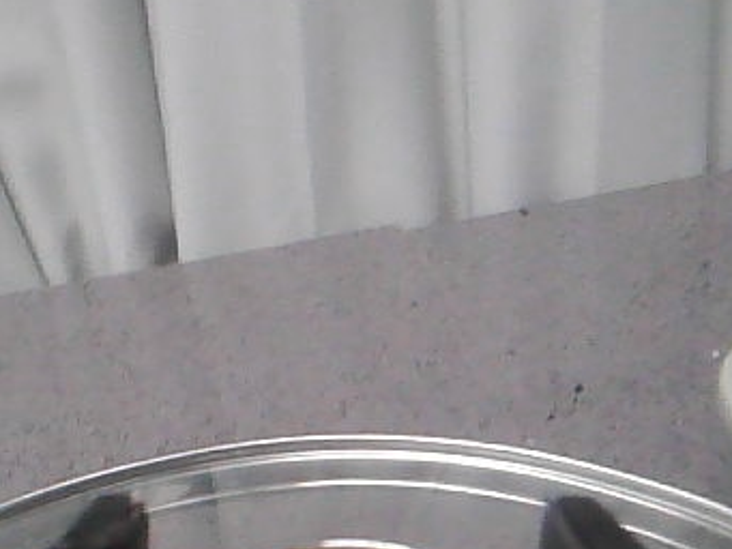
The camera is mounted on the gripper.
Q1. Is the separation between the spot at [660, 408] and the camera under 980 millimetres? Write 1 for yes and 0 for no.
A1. 1

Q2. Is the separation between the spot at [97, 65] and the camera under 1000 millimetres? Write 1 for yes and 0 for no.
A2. 1

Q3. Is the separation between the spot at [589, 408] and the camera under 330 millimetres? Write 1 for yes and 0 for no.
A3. 0

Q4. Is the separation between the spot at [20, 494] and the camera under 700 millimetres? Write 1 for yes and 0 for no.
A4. 1

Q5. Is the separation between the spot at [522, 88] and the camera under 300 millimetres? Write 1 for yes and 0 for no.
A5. 0

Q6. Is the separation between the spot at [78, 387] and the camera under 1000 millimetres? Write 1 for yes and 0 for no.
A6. 1

